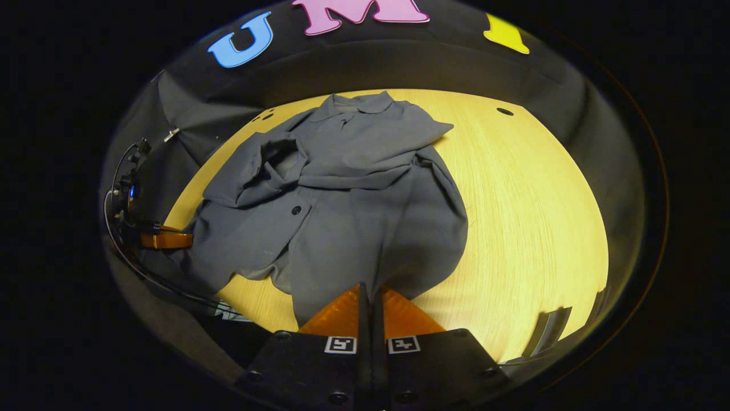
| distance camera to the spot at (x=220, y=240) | 22.1 cm |
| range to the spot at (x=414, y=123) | 29.1 cm |
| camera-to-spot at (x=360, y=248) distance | 17.8 cm |
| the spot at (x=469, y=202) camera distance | 20.8 cm |
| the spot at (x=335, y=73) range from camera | 45.4 cm |
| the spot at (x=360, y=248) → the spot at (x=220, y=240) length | 23.2 cm |
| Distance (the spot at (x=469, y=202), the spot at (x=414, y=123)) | 19.4 cm |
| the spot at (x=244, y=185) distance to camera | 23.3 cm |
